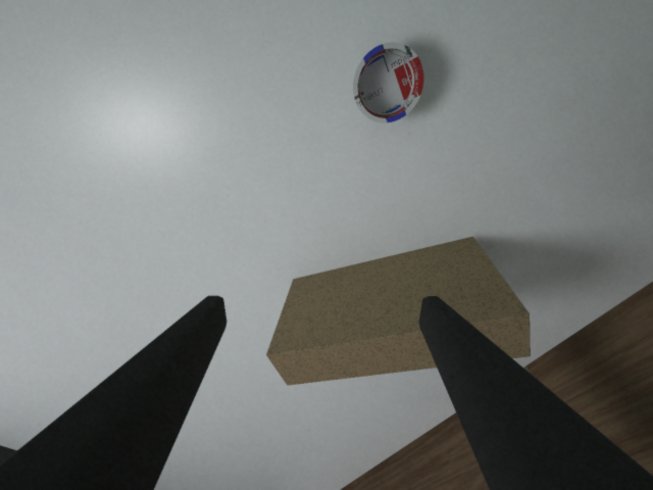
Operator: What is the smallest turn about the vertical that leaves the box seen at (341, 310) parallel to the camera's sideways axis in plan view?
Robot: 20 deg
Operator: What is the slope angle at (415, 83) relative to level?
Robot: 79 deg
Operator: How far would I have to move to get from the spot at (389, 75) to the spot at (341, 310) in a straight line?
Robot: 9.1 inches
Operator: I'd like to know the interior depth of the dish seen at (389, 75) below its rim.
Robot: 0.9 inches
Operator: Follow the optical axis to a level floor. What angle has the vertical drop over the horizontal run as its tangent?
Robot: 59 deg
